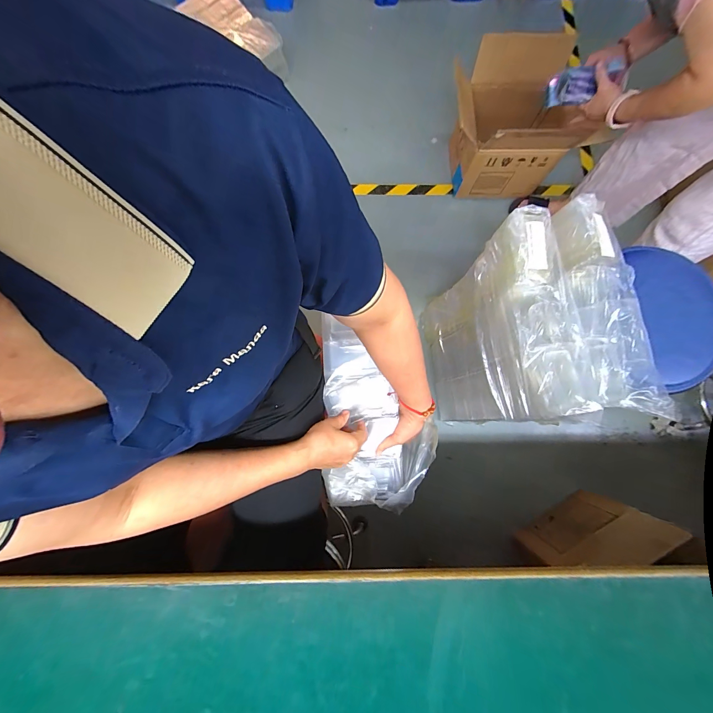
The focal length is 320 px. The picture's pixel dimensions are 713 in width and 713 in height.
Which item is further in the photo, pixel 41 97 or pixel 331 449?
pixel 331 449

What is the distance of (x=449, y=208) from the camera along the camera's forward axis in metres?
1.22

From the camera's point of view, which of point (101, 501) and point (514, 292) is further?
point (514, 292)

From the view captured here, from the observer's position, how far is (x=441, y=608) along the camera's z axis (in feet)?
1.12

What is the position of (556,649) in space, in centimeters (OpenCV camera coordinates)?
(21.1, 31.0, 33.3)

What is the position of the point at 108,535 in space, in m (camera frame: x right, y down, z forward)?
(-0.256, 0.184, 0.325)

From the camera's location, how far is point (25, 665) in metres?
0.33

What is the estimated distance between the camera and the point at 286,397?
0.47m

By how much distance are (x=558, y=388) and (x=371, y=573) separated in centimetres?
43.2

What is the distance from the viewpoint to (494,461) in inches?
41.61

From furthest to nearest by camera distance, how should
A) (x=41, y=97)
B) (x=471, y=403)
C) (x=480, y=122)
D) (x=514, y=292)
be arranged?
(x=480, y=122) > (x=471, y=403) > (x=514, y=292) > (x=41, y=97)

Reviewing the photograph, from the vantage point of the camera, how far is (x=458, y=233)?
1204 millimetres

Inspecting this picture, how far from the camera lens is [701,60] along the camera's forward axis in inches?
19.34

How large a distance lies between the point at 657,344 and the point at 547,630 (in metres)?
0.63

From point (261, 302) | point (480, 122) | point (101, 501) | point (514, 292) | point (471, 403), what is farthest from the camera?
point (480, 122)

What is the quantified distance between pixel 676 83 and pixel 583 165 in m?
0.80

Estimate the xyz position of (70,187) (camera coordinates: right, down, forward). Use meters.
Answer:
(-0.105, -0.062, 0.116)

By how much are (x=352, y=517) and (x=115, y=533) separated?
811mm

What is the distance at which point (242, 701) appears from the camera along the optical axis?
319 mm

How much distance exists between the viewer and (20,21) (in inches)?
4.04

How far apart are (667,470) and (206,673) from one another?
1695mm

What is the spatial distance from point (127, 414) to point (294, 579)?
26.9cm

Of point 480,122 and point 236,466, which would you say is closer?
point 236,466
